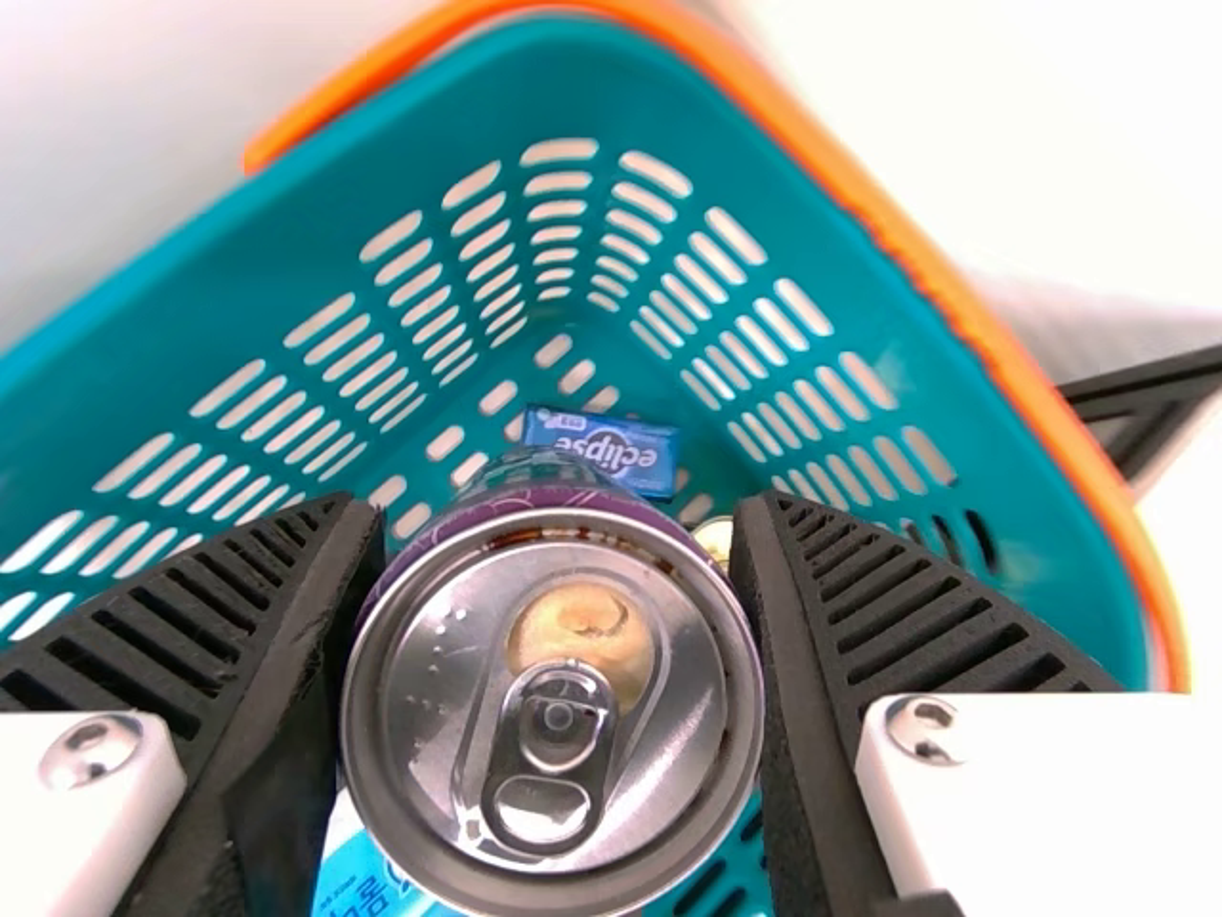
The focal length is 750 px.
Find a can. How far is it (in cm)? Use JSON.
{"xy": [554, 705], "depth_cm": 9.4}
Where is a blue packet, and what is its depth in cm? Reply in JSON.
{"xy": [634, 453], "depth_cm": 35.7}
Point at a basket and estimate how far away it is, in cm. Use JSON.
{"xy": [587, 214], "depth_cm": 28.5}
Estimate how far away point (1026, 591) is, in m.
0.241
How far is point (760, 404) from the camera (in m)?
0.326
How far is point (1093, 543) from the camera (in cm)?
21.3
